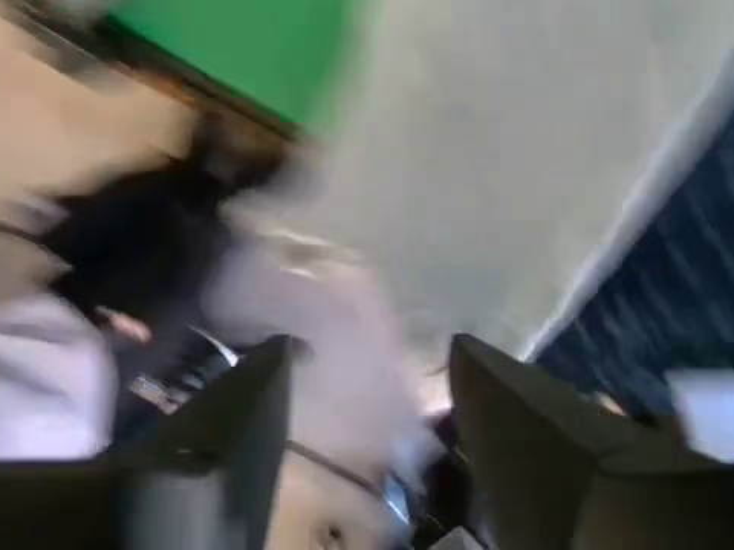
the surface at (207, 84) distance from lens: 35.3 cm.
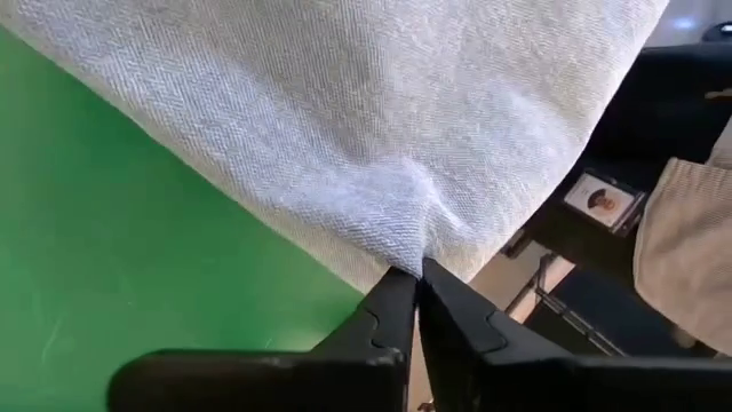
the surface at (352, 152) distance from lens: 12.2 cm.
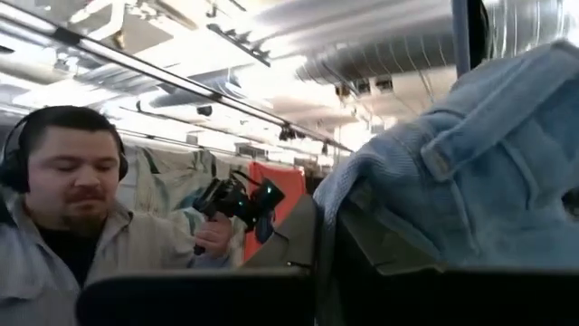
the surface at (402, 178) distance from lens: 10.2 cm.
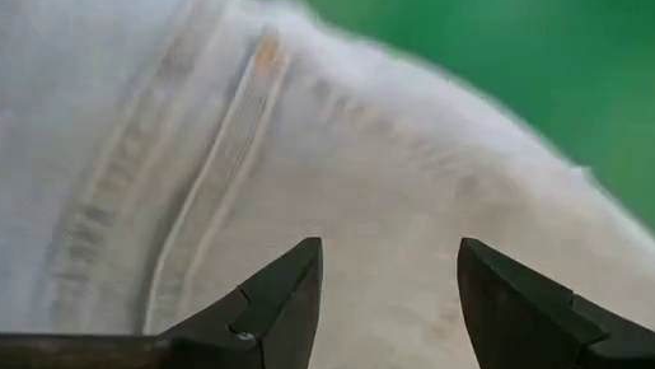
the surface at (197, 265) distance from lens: 22.4 cm.
